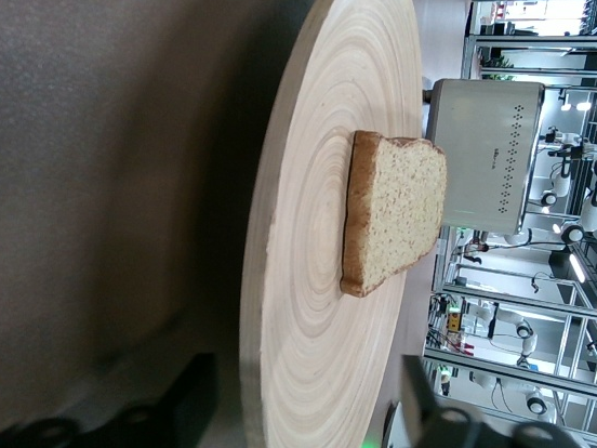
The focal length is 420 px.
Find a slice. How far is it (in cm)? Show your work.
Location: (397, 185)
Endpoints: (386, 278), (402, 138)
Apparent span = sqrt((402 - 386)**2 + (278 - 138)**2) = 141 px
Real span ~ 10.7 cm
Distance = focal length * real span / apparent span = 420 * 10.7 / 141 = 31.9 cm
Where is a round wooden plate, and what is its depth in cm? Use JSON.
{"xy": [315, 343], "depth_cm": 25.9}
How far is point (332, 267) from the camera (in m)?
0.28
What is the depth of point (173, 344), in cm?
15.7
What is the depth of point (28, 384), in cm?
10.6
